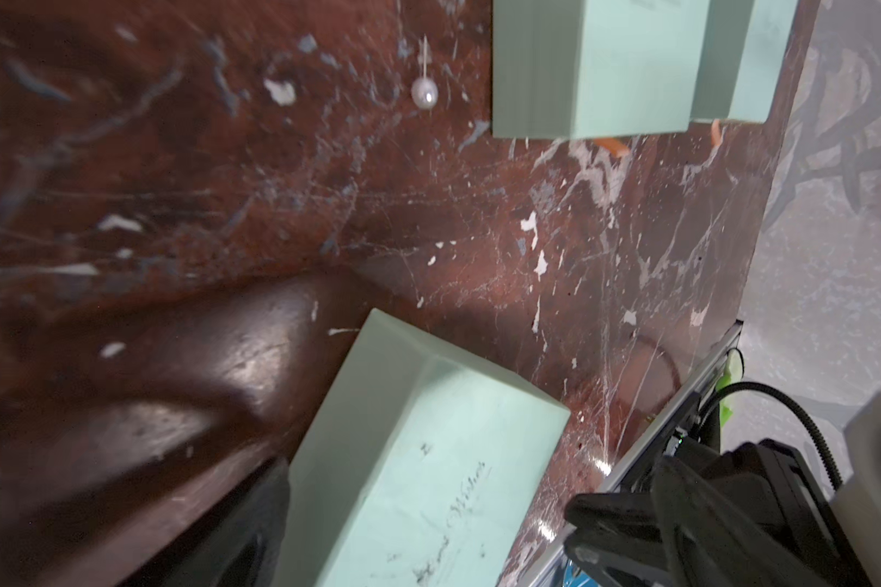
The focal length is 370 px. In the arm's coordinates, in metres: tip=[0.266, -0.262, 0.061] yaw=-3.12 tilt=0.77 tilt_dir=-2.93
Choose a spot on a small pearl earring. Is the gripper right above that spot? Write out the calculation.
Small pearl earring: at (423, 92)
Spot straight below the gripper: (438, 446)
Error right in the picture ≈ 0.020 m, after correcting for the viewing angle (in raw pixels, the point is left of the landing spot)
Error up in the picture ≈ 0.090 m
Picture right, in the arm's axes = (cos(yaw), sin(yaw)) = (cos(-3.12), sin(-3.12)) = (-1.000, -0.022)
Picture up, in the arm's axes = (-sin(yaw), cos(yaw)) = (0.022, -1.000)
Move = error right * picture right + error up * picture up = 0.020 * (-1.000, -0.022) + 0.090 * (0.022, -1.000) = (-0.018, -0.090) m
New position = tip + move = (0.266, -0.262) + (-0.018, -0.090) = (0.248, -0.352) m
Distance to move = sqrt((-0.018)^2 + (-0.090)^2) = 0.092 m
Lined up (within 0.02 m)? 0.092 >= 0.02, so no
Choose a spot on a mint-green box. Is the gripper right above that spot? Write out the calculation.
Mint-green box: at (600, 10)
Spot straight below the gripper: (438, 446)
Error right in the picture ≈ 0.059 m
Error up in the picture ≈ 0.110 m
Picture right, in the arm's axes = (cos(yaw), sin(yaw)) = (cos(-3.12), sin(-3.12)) = (-1.000, -0.022)
Picture up, in the arm's axes = (-sin(yaw), cos(yaw)) = (0.022, -1.000)
Move = error right * picture right + error up * picture up = 0.059 * (-1.000, -0.022) + 0.110 * (0.022, -1.000) = (-0.057, -0.111) m
New position = tip + move = (0.266, -0.262) + (-0.057, -0.111) = (0.209, -0.373) m
Distance to move = sqrt((-0.057)^2 + (-0.111)^2) = 0.125 m
Lined up (within 0.02 m)? 0.125 >= 0.02, so no
